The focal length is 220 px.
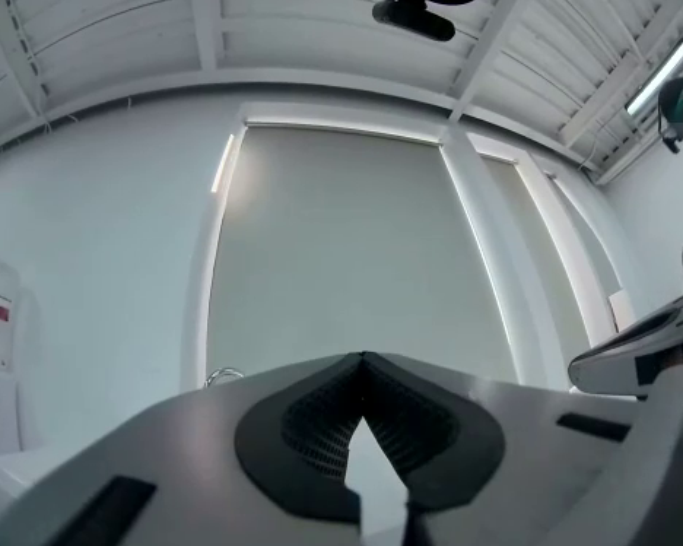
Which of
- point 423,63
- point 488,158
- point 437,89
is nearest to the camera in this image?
point 423,63

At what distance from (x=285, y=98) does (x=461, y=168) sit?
1.378 m

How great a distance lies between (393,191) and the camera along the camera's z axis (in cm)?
129.2

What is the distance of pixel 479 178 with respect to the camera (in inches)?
50.14

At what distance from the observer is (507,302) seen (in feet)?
3.557

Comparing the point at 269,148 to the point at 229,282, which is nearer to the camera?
the point at 229,282

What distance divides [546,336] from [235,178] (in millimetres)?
1976

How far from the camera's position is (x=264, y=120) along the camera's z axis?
1308 millimetres

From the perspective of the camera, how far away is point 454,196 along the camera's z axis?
1.379 metres

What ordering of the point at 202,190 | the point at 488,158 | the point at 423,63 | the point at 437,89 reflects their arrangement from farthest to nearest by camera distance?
the point at 488,158
the point at 437,89
the point at 423,63
the point at 202,190

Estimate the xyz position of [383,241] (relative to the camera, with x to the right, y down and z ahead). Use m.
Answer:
(0.222, -0.167, 1.153)

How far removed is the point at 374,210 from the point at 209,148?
991 mm

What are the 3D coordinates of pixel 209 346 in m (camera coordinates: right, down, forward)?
(-0.555, 0.316, 0.854)

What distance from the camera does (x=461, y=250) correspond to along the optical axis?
47.99 inches

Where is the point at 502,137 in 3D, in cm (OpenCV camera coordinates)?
(157.1, -130.7, 158.8)

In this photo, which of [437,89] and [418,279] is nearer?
[418,279]

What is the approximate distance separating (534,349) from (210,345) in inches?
61.78

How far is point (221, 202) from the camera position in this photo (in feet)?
3.429

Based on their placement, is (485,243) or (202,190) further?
(485,243)

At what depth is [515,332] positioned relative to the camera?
1.021 metres

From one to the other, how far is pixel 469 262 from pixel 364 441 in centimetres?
109.5

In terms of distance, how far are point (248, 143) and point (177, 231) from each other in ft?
2.656

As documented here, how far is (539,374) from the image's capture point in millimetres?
864
